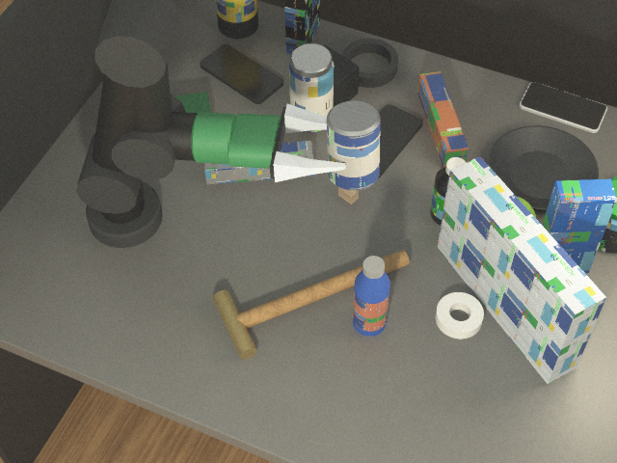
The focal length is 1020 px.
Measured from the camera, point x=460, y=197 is 1.46 meters away.
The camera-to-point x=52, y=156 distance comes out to 1.72 meters.
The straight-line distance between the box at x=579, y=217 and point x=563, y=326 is 0.19 meters.
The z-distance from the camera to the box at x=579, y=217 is 1.46 meters.
